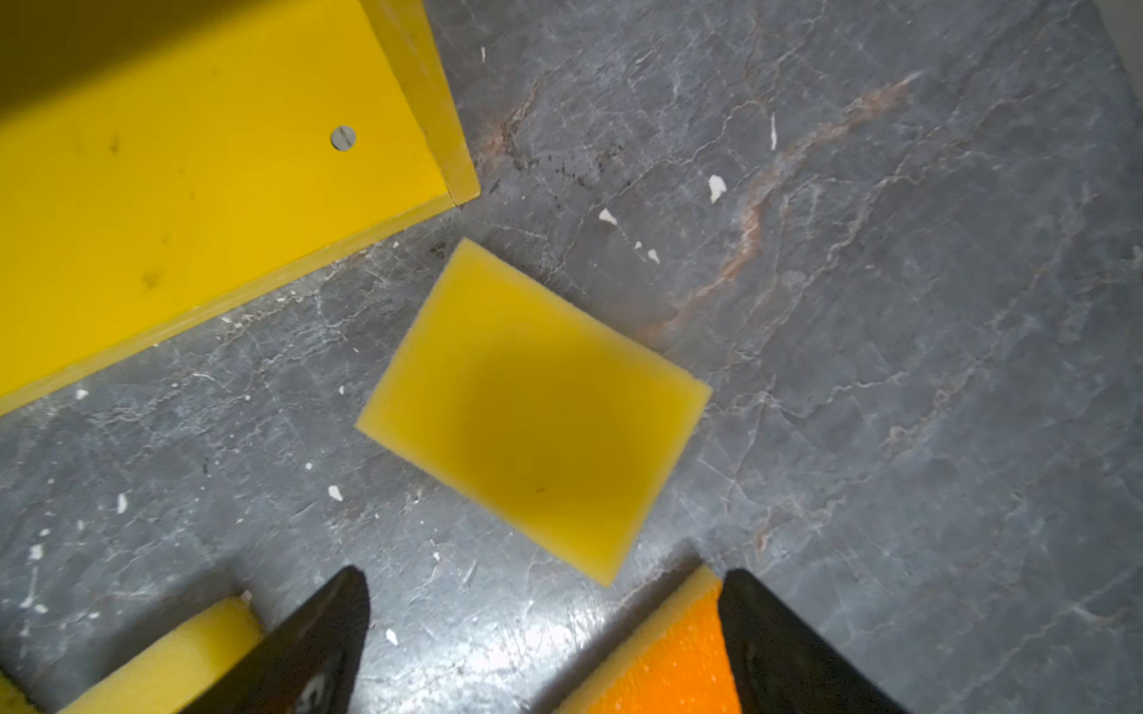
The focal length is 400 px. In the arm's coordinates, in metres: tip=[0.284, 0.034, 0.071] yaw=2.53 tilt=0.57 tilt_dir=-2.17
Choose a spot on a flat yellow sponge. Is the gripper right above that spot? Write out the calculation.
Flat yellow sponge: pixel (531, 415)
Where the gripper would land: (553, 533)
Offset right in the picture ≈ -0.008 m
Offset up in the picture ≈ 0.037 m
Picture right, in the arm's axes = (cos(yaw), sin(yaw)) = (cos(2.53), sin(2.53)) = (-0.819, 0.574)
Picture up, in the arm's axes = (-sin(yaw), cos(yaw)) = (-0.574, -0.819)
Move = offset right × picture right + offset up × picture up = -0.008 × (-0.819, 0.574) + 0.037 × (-0.574, -0.819) = (-0.015, -0.035) m
New position = tip + move = (0.284, 0.034) + (-0.015, -0.035) = (0.269, -0.001) m
Length of the move = √((-0.015)² + (-0.035)²) = 0.038 m
Lined up (within 0.02 m)? 0.038 ≥ 0.02, so no
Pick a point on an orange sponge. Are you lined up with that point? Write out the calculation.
Orange sponge: pixel (668, 668)
Where the gripper would land: (553, 533)
Offset right in the picture ≈ 0.041 m
Offset up in the picture ≈ -0.045 m
Picture right, in the arm's axes = (cos(yaw), sin(yaw)) = (cos(2.53), sin(2.53)) = (-0.819, 0.574)
Picture up, in the arm's axes = (-sin(yaw), cos(yaw)) = (-0.574, -0.819)
Move = offset right × picture right + offset up × picture up = 0.041 × (-0.819, 0.574) + (-0.045) × (-0.574, -0.819) = (-0.008, 0.060) m
New position = tip + move = (0.284, 0.034) + (-0.008, 0.060) = (0.276, 0.094) m
Length of the move = √((-0.008)² + 0.060²) = 0.061 m
Lined up (within 0.02 m)? 0.061 ≥ 0.02, so no
